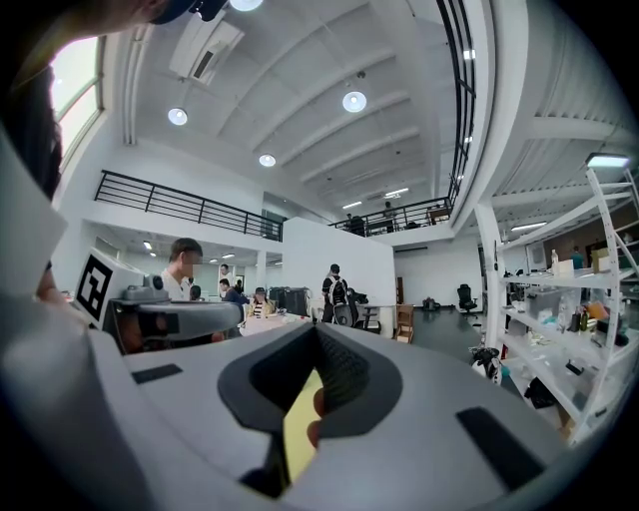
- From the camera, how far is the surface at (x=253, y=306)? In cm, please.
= 245.0
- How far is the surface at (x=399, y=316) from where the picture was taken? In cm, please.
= 271.4
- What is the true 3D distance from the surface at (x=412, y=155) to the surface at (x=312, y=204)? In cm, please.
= 535.6
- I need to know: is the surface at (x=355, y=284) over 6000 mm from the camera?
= No.
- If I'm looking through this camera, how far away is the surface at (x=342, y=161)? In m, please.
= 5.720
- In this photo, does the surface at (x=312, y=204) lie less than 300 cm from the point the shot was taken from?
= No.
